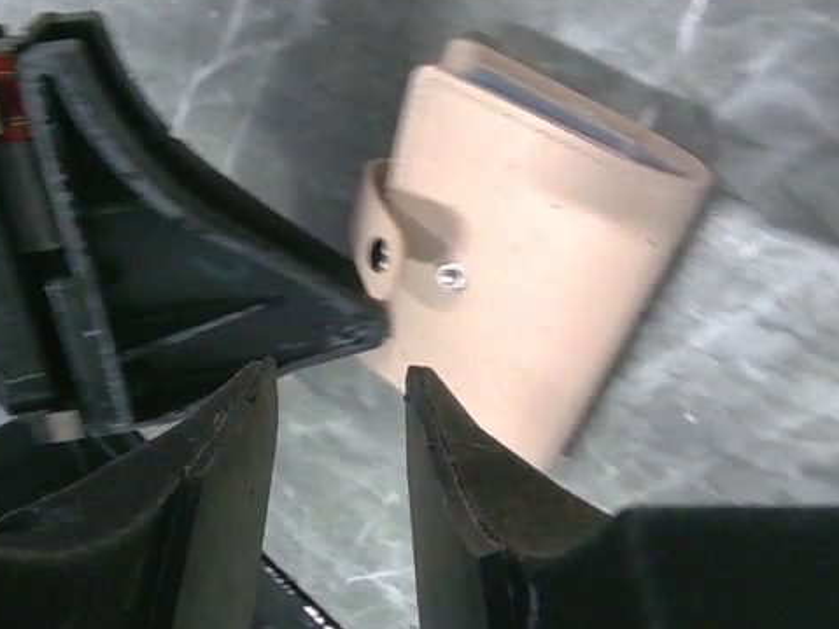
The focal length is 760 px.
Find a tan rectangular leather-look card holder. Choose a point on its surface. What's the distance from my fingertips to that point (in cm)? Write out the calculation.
Where the fingertips would meet: pixel (338, 376), depth ≈ 14.9 cm
Tan rectangular leather-look card holder: pixel (531, 200), depth ≈ 18.8 cm
Forward = object depth − fingertip depth = 18.8 − 14.9 = 3.9 cm
Right of the fingertips ≈ 4.6 cm
Down from the fingertips ≈ -3.8 cm
Straight-line distance = √(forward² + right² + down²) = √(3.9² + 4.6² + (-3.8)²) = 7.1 cm
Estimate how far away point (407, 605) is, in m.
0.32
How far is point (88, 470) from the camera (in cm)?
43.3
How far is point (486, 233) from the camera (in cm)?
20.0
